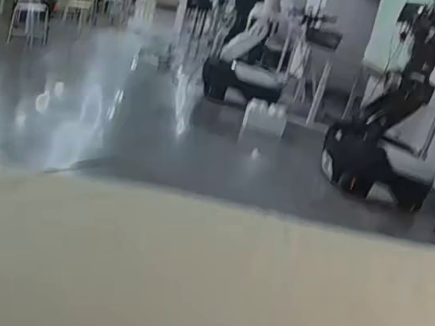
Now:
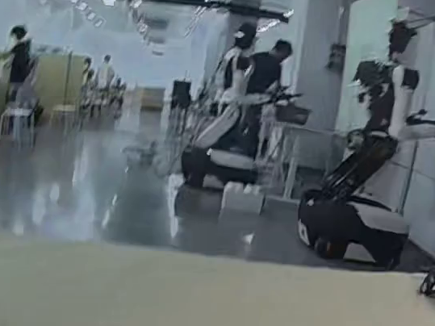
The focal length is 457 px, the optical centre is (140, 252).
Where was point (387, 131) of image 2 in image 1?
[427, 77]
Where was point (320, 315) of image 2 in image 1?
[377, 301]
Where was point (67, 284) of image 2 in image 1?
[116, 247]
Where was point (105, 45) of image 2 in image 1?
out of view
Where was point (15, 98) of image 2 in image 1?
out of view
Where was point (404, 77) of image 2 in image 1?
out of view
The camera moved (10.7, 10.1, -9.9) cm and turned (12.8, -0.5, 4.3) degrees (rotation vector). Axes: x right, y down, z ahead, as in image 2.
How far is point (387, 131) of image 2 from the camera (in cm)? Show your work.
Same point in image 1: (427, 77)
Lens distortion: too large to triangulate
Depth ≈ 243.6 cm
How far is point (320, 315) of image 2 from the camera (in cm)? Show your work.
Same point in image 1: (377, 301)
Lens distortion: too large to triangulate
Depth ≈ 81.7 cm
